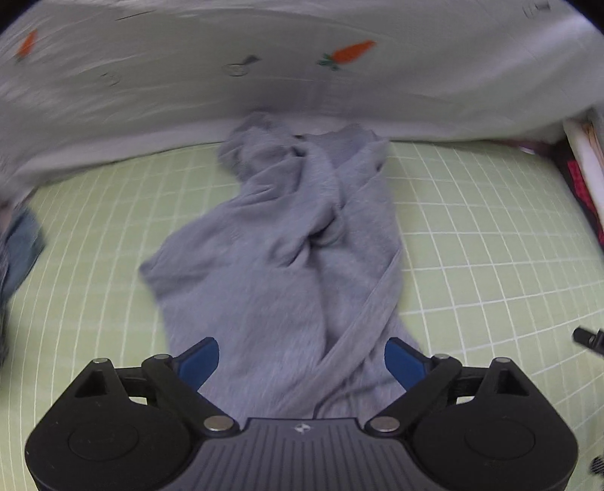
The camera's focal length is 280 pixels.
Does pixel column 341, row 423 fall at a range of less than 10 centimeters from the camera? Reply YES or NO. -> YES
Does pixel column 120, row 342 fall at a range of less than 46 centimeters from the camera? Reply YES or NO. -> YES
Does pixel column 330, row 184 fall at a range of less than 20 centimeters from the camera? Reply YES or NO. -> NO
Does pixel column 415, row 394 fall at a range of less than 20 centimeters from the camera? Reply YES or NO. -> YES
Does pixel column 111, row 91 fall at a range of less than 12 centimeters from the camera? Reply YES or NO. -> NO
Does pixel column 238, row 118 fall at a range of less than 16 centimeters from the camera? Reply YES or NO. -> NO
